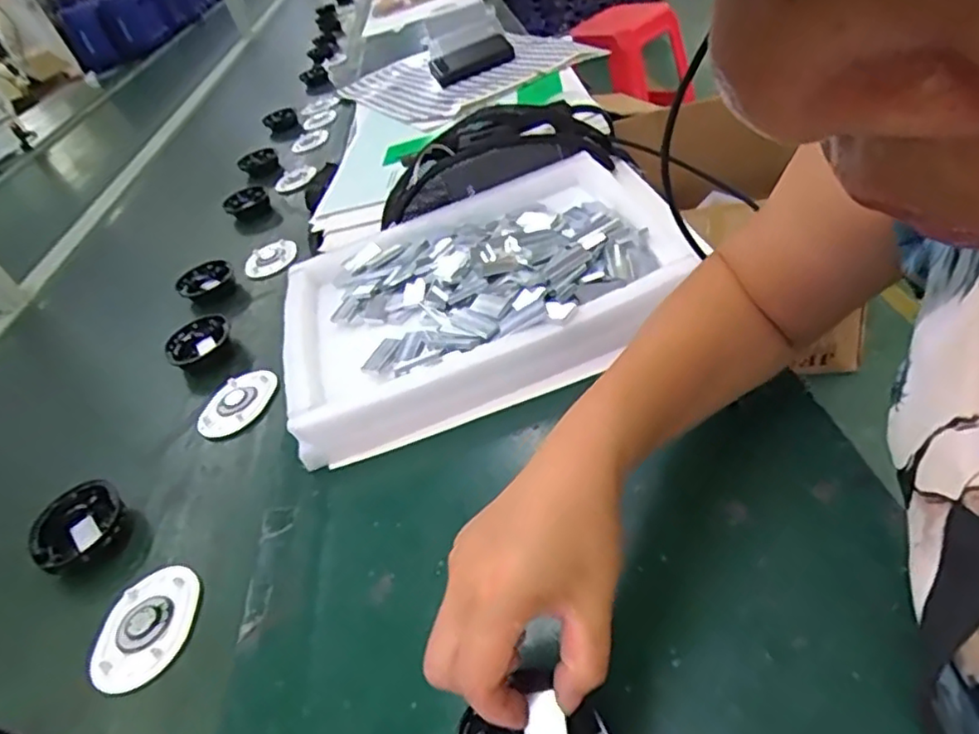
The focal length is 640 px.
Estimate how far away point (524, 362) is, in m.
0.590
